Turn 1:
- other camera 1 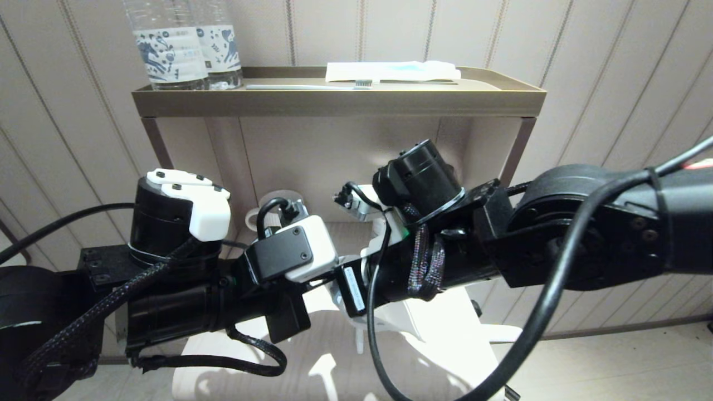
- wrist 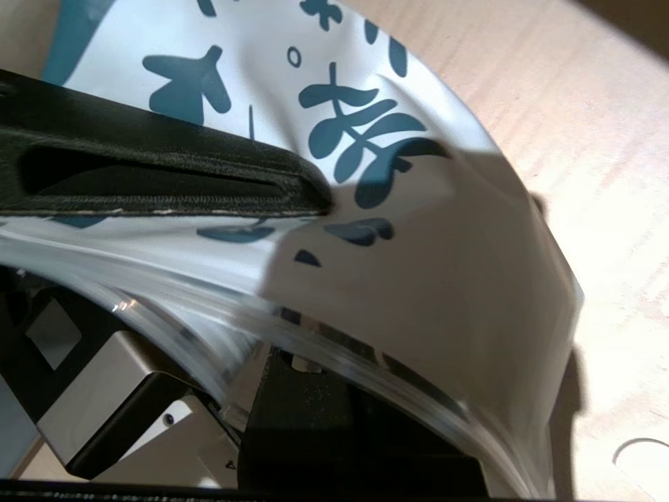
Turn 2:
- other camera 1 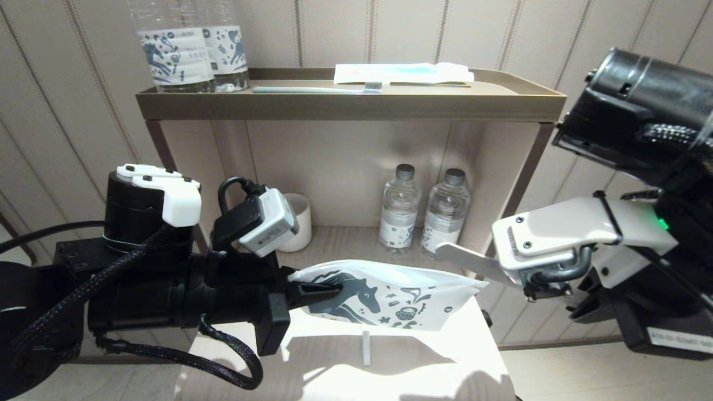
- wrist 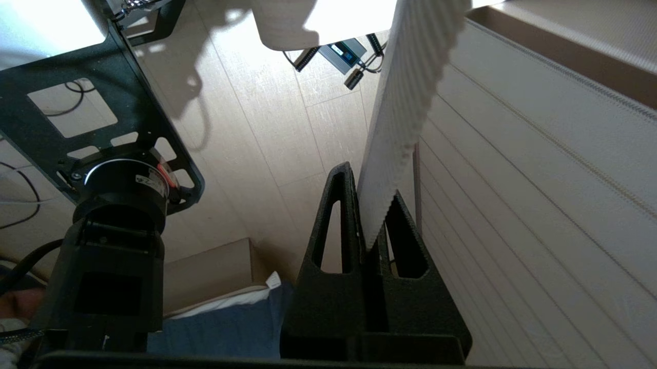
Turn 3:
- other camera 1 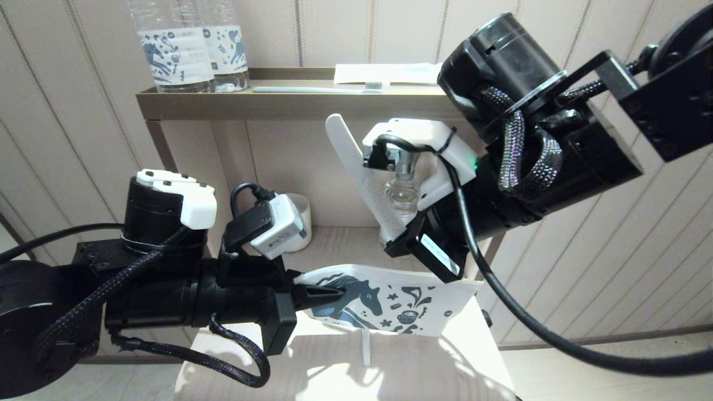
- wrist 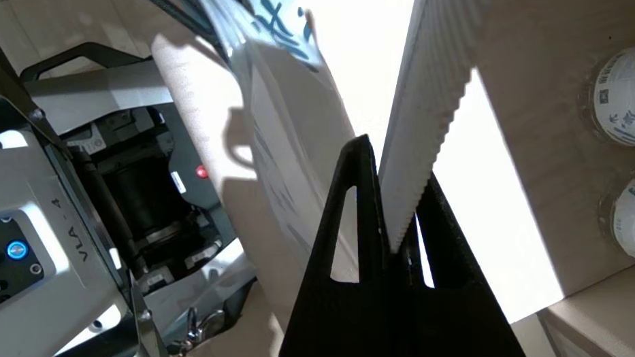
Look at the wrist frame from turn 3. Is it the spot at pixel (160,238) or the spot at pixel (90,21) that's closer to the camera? The spot at pixel (160,238)
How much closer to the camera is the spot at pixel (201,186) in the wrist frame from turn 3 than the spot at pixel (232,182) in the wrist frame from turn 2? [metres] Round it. 0.38 m
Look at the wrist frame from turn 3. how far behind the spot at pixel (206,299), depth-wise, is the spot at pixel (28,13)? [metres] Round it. 0.21 m
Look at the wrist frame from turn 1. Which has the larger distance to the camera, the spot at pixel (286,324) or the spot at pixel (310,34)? The spot at pixel (310,34)
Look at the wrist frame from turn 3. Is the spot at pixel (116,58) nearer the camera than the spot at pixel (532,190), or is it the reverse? The spot at pixel (532,190)
